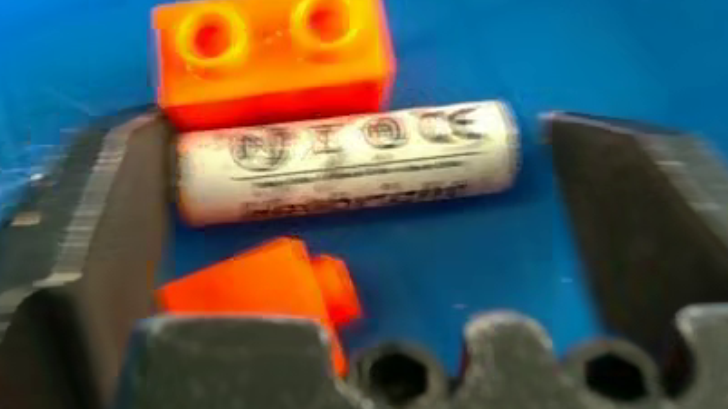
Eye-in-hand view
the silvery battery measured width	1.3 cm.
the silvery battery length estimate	4.9 cm.
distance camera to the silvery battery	10.2 cm.
